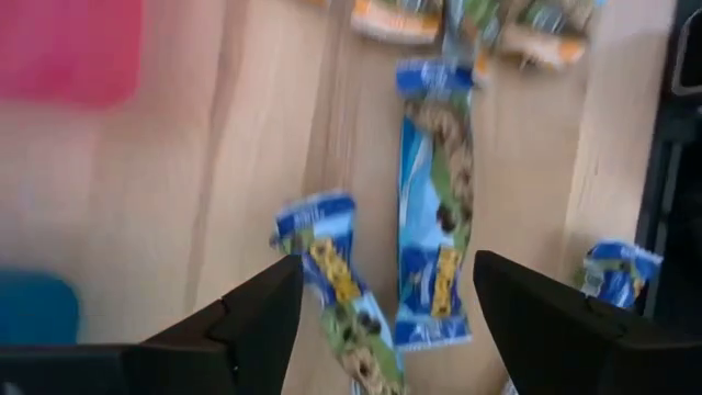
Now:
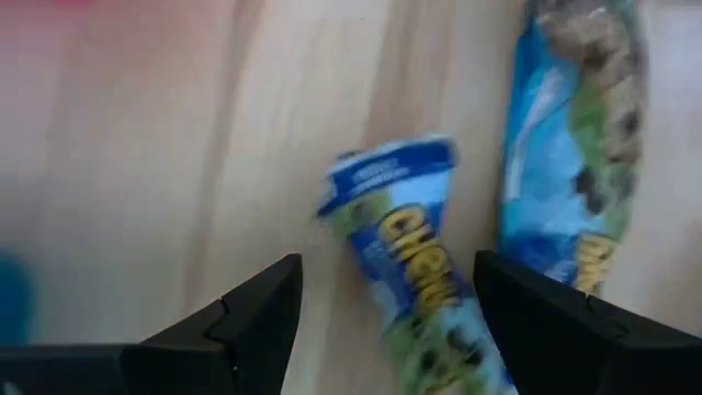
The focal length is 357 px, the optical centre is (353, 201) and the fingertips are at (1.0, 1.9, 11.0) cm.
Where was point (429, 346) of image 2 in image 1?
[347, 324]
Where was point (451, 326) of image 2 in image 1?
[357, 310]
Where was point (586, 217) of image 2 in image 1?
[444, 235]
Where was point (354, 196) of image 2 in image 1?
[292, 233]
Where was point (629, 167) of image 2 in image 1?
[467, 203]
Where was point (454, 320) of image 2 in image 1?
[358, 306]
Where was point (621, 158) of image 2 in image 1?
[461, 198]
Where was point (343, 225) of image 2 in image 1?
[287, 247]
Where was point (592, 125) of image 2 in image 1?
[444, 178]
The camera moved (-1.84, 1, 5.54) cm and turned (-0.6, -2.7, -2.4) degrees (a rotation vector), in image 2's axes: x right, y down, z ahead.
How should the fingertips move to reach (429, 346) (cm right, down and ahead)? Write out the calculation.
Match in image 1: (347, 324)
Lens distortion: small
Corrected for the turn = (347, 324) rotated by (0.6, 2.7, 2.4) degrees = (359, 320)
Shift in x = 359 - 429 = -70 px
Pixels from centre = 359 - 353 = 6 px
Depth = (focal length * move right - pixels from centre * move ahead) / shift = (357 * (-1.84) - 6 * 5.54) / (-70) = (-656.88 - 33.24) / (-70) = -690.12 / (-70) = 9.9 cm
Right of the camera = (x - centre x) * depth / focal length = (429 - 353) * 9.9 / 357 = 2.1 cm
Down from the camera = (y - centre y) * depth / focal length = (346 - 201) * 9.9 / 357 = 4.0 cm
Offset = (right, down, depth) - fingertips = (2.1, 4.0, 9.9) - (1.0, 1.9, 11.0) = (1.1, 2.1, -1.1) cm
Is that point where the fingertips would close? maybe
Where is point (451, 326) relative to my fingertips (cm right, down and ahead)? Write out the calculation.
Match in image 1: (357, 310)
Lens distortion: small
Corrected for the turn = (357, 310) rotated by (0.6, 2.7, 2.4) degrees = (369, 306)
Shift in x = 369 - 451 = -82 px
Pixels from centre = 369 - 353 = 16 px
Depth = (focal length * move right - pixels from centre * move ahead) / shift = (357 * (-1.84) - 16 * 5.54) / (-82) = (-656.88 - 88.64) / (-82) = -745.52 / (-82) = 9.1 cm
Right of the camera = (x - centre x) * depth / focal length = (451 - 353) * 9.1 / 357 = 2.5 cm
Down from the camera = (y - centre y) * depth / focal length = (326 - 201) * 9.1 / 357 = 3.2 cm
Offset = (right, down, depth) - fingertips = (2.5, 3.2, 9.1) - (1.0, 1.9, 11.0) = (1.5, 1.3, -1.9) cm
Is that point where the fingertips would close? yes
